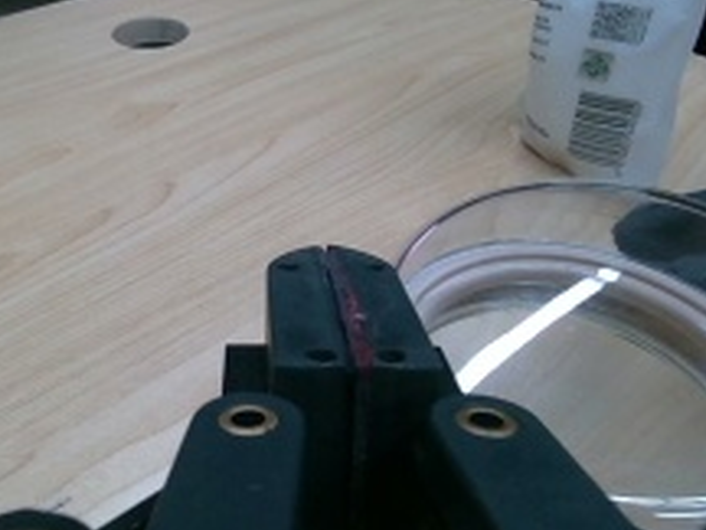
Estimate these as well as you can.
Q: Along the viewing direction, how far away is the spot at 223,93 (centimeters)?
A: 39.3
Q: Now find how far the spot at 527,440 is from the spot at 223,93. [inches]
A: 13.9
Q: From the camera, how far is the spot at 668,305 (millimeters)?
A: 145
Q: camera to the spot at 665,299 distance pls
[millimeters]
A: 146
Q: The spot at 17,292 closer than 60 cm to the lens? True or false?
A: True
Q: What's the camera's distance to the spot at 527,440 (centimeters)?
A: 7.3
